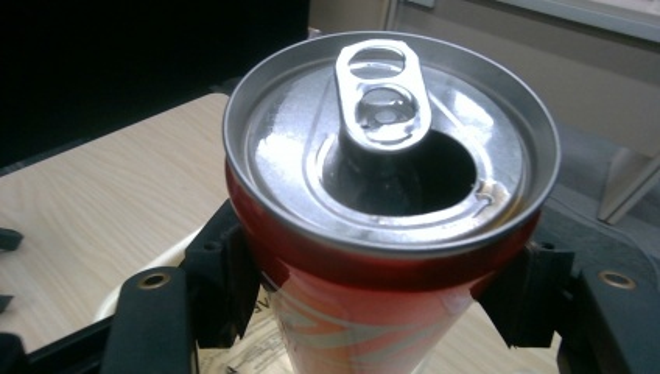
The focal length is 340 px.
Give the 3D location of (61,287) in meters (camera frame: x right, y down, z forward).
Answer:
(-0.274, 0.103, 0.343)

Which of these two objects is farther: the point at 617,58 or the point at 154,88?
the point at 617,58

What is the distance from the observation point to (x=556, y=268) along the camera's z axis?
69 millimetres

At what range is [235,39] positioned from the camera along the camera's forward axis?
1.191 meters

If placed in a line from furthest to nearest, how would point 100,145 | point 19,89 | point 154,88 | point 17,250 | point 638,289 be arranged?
point 154,88, point 19,89, point 100,145, point 17,250, point 638,289

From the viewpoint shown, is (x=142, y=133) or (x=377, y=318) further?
(x=142, y=133)

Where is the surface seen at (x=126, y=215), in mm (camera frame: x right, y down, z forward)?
(-249, 36, 414)

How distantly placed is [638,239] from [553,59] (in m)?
0.787

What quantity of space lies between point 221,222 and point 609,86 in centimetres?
155.5

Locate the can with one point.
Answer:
(382, 234)

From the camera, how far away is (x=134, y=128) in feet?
1.766

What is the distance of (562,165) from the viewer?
1.653 m

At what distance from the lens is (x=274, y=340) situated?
12.50 inches

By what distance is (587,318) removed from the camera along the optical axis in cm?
6.1

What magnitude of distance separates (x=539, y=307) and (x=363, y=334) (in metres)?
0.038

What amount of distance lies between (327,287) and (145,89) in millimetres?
1135

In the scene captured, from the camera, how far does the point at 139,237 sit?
1.289ft

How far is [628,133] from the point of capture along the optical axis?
1.228 metres
